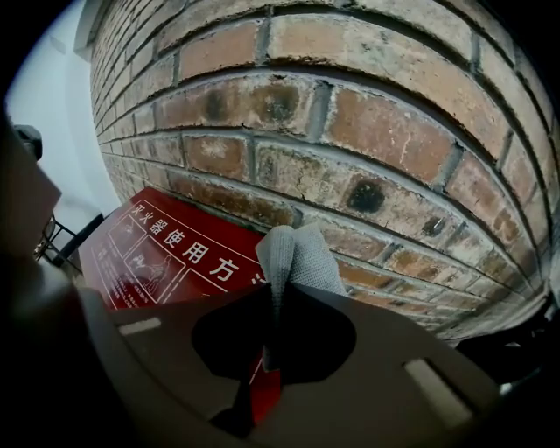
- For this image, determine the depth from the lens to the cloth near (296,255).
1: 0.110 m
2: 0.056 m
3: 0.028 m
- 1
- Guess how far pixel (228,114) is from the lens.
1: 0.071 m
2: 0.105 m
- 2
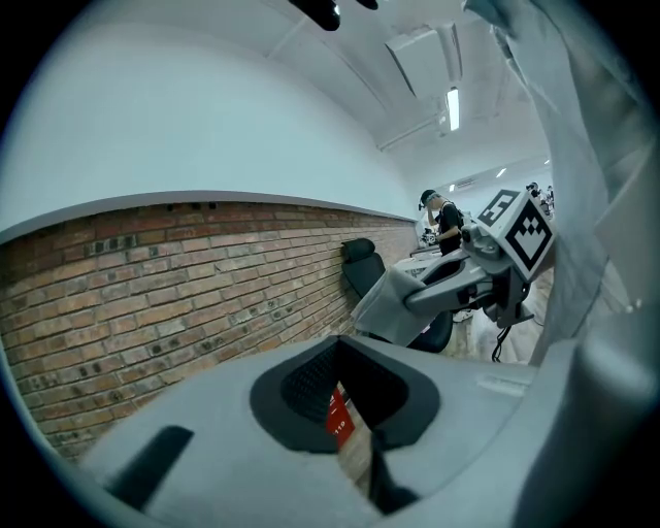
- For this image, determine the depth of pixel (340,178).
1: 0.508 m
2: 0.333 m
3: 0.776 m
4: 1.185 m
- 4
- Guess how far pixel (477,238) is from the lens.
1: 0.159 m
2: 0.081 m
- 1
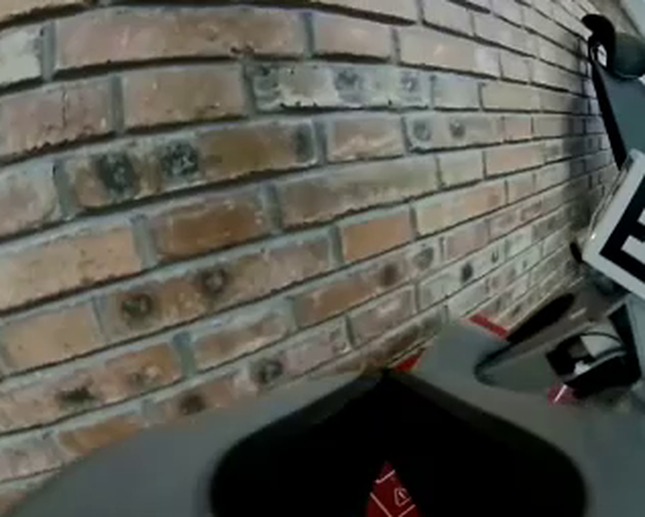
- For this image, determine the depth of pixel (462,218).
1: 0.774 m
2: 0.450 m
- 2
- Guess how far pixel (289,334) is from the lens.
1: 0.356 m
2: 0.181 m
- 1
